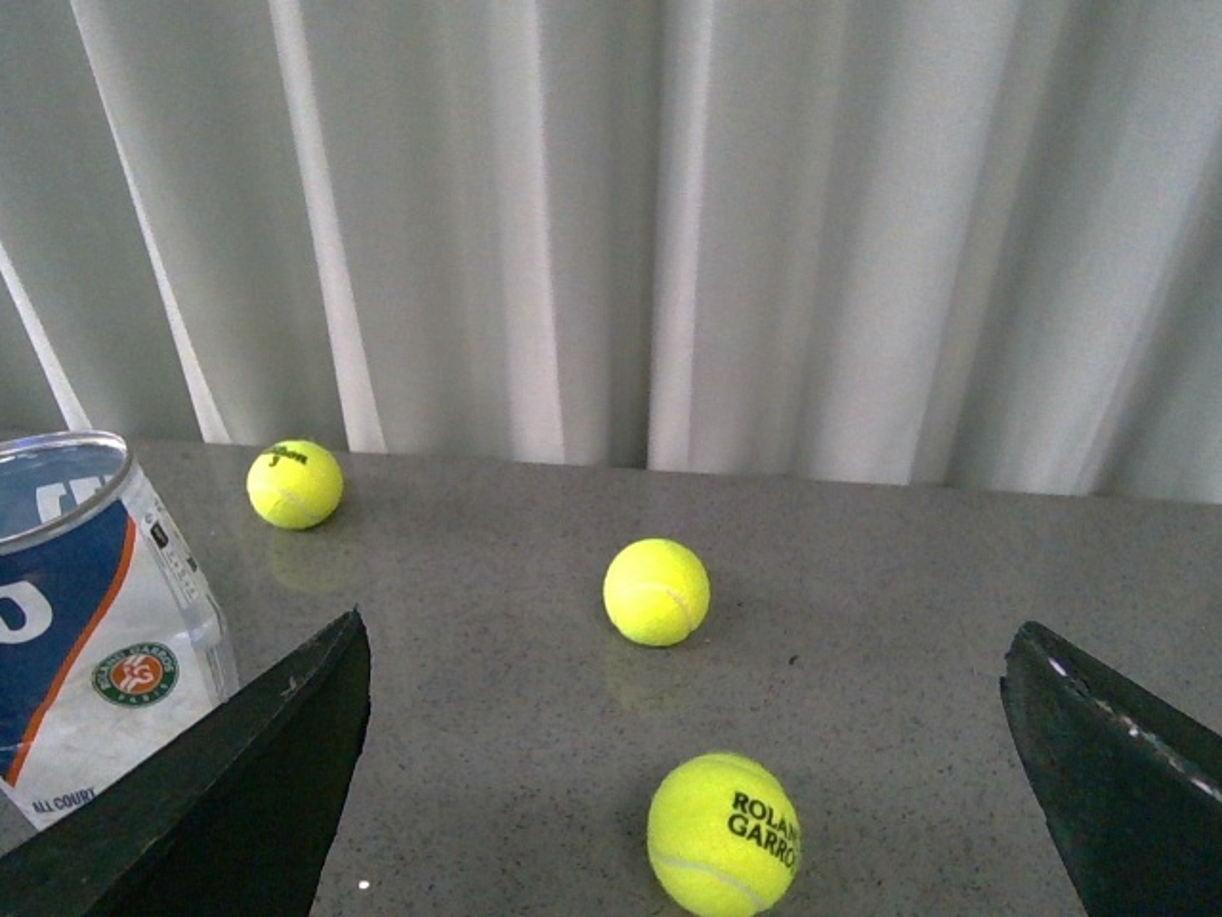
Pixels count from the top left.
### Is the breadth of the plain ball smaller than 1.6 inches? Reply YES or NO.
NO.

### the can vs the white pleated curtain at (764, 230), which is further away
Use a full sentence.
Of the can and the white pleated curtain, the more distant from the viewpoint is the white pleated curtain.

### How far is the white pleated curtain away from the can at (84, 631)? Measure in inches. Round it. Use a full sentence.
distance from the white pleated curtain to the can is roughly 20 inches

